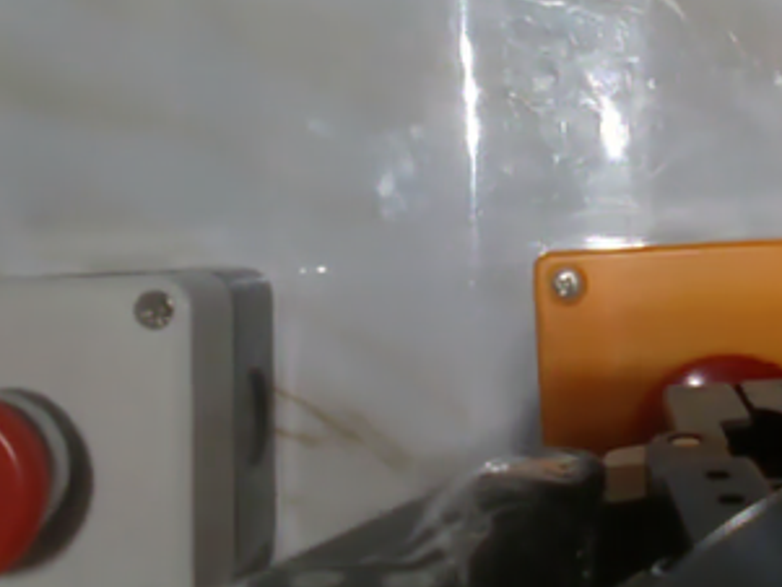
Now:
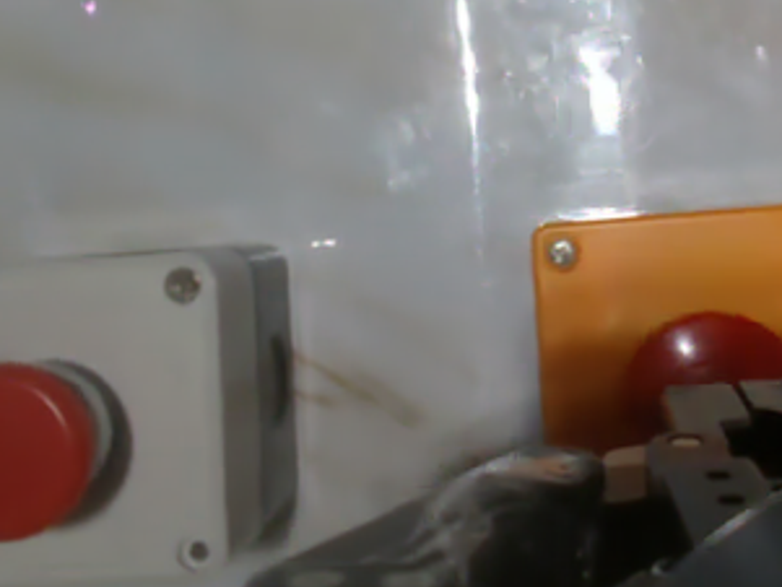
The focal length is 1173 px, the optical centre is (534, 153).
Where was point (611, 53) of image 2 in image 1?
[621, 75]
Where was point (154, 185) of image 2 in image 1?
[131, 206]
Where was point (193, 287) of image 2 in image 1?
[166, 312]
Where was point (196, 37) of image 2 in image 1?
[181, 50]
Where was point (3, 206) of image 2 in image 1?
out of view
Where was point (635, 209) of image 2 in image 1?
[644, 239]
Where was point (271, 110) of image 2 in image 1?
[258, 129]
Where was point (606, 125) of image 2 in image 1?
[615, 151]
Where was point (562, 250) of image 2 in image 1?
[567, 281]
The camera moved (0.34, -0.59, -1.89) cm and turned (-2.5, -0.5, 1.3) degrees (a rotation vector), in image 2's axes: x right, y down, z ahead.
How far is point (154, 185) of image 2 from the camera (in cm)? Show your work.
In image 1: (131, 206)
Lens distortion: small
Without the rotation = (131, 206) rotated by (2.5, 0.5, -1.3) degrees = (144, 164)
Disparity in y = 164 - 185 = -21 px
Pixels from centre = 164 - 153 = 11 px
Depth = (focal length * move down - pixels from centre * move ahead) / disparity = (1173 * (-0.59) - 11 * (-1.89)) / (-21) = (-692.07 - (-20.79)) / (-21) = -671.28 / (-21) = 32.0 cm
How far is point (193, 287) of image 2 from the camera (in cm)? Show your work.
In image 1: (166, 312)
Lens distortion: small
Without the rotation = (166, 312) rotated by (2.5, 0.5, -1.3) degrees = (182, 268)
Disparity in y = 268 - 287 = -19 px
Pixels from centre = 268 - 153 = 115 px
Depth = (focal length * move down - pixels from centre * move ahead) / disparity = (1173 * (-0.59) - 115 * (-1.89)) / (-19) = (-692.07 - (-217.35)) / (-19) = -474.72 / (-19) = 25.0 cm
